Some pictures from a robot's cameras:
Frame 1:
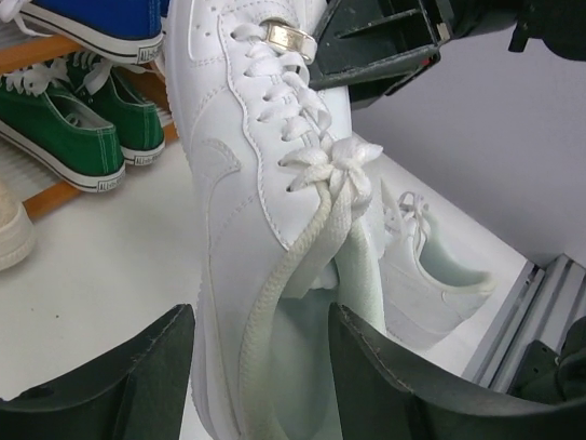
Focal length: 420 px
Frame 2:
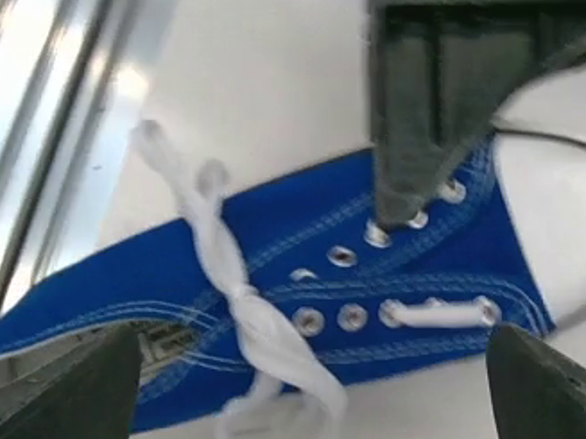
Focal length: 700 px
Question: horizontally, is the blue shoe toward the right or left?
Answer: right

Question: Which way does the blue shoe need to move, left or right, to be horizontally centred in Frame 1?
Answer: right

